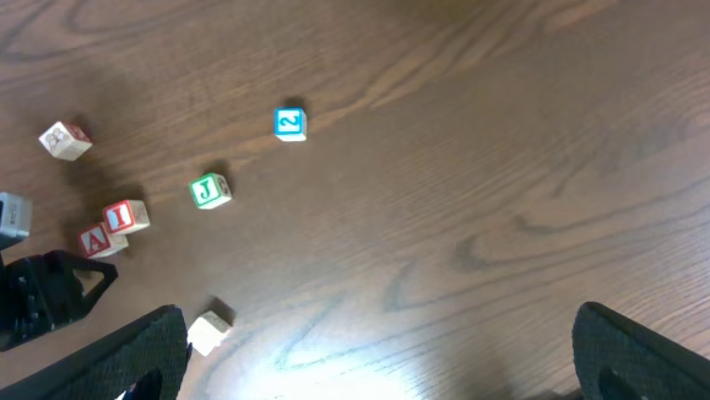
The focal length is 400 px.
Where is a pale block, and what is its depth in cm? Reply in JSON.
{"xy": [101, 243], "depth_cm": 42.7}
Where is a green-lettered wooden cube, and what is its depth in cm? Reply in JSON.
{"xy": [210, 189], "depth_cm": 42.8}
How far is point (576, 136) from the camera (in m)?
0.457
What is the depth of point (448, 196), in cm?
45.4
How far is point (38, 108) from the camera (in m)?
0.470
